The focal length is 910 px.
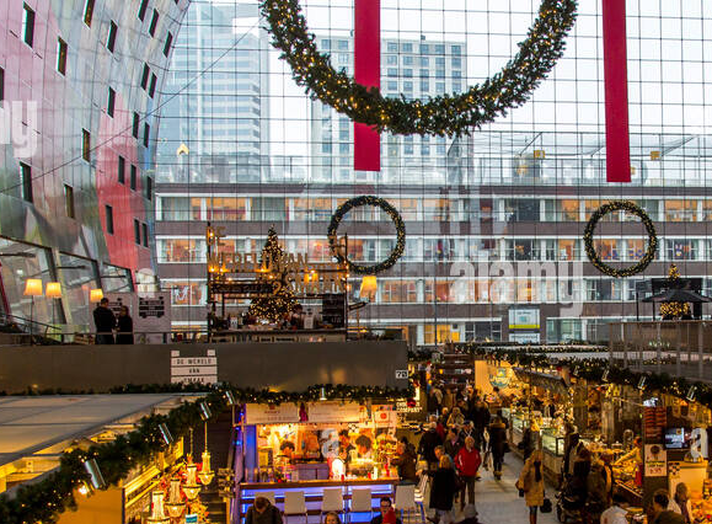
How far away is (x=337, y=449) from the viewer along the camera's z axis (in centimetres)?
1539

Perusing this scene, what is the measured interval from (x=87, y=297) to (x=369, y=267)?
9153 millimetres

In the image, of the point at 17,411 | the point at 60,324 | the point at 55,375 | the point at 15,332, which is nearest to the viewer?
the point at 17,411

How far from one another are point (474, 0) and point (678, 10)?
33.6 feet

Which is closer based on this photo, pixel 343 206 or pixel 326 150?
pixel 343 206

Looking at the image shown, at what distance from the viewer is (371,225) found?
44233 mm

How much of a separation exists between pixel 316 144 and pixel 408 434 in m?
26.3

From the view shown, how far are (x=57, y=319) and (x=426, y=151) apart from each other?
22.9 meters

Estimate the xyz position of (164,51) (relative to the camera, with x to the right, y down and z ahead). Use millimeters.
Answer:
(-7877, -8865, 41708)

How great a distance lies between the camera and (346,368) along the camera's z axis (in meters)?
15.0

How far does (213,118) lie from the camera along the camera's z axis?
4569 centimetres

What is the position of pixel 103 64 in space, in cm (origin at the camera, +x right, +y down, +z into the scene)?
(-834, -662, 3372)

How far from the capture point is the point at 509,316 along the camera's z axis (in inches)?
1728

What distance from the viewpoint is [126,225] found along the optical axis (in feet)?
125

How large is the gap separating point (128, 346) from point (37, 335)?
309cm

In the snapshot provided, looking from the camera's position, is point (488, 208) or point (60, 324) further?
point (488, 208)

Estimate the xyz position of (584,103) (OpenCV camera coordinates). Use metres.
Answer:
(11.70, -8.07, 45.79)

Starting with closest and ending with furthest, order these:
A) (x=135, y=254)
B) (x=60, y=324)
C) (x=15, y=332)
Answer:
(x=15, y=332)
(x=60, y=324)
(x=135, y=254)

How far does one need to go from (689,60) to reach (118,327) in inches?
1410

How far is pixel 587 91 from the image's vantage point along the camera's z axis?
45.7 metres

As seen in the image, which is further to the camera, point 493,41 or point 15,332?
point 493,41

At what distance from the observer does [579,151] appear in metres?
45.5

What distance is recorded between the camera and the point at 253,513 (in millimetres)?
11267
